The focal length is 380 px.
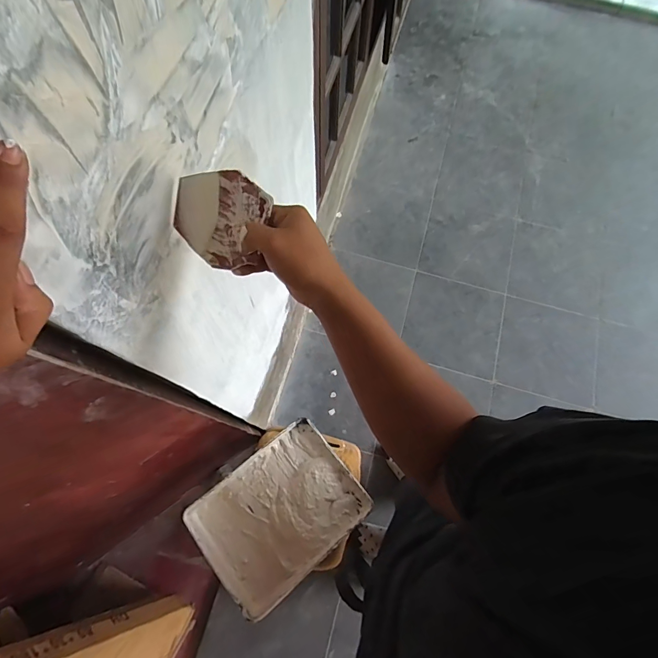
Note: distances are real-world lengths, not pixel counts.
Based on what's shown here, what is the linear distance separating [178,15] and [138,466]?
0.701m

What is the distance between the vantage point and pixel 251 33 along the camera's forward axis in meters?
0.462

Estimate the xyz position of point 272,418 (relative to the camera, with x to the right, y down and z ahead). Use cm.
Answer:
(-21.1, 33.4, 140.1)

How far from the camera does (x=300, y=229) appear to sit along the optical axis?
14.48 inches

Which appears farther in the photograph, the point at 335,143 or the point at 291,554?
the point at 335,143

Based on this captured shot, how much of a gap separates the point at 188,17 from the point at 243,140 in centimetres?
18.1

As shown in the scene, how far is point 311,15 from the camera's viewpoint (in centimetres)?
64.2

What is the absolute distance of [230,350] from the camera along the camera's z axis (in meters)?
0.736

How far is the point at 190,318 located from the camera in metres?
0.533

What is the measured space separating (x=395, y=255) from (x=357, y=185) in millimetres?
377

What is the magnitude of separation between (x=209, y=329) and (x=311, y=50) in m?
0.539

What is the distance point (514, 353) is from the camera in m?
1.474

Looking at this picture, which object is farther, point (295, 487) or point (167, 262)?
point (295, 487)

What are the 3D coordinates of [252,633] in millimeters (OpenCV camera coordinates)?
(-245, 971, 1201)

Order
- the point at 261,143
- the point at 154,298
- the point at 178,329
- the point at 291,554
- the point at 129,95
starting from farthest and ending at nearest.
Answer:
the point at 291,554 > the point at 261,143 > the point at 178,329 > the point at 154,298 > the point at 129,95

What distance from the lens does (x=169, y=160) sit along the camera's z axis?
0.377m

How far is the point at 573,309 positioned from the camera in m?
1.556

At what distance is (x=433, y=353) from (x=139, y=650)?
1298 millimetres

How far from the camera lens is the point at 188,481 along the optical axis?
4.035 ft

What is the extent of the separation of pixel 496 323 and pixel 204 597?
4.688ft

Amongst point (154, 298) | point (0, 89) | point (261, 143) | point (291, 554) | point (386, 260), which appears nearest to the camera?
point (0, 89)

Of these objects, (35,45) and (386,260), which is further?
(386,260)

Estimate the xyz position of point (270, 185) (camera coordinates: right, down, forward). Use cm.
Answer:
(-10.4, -25.5, 67.1)
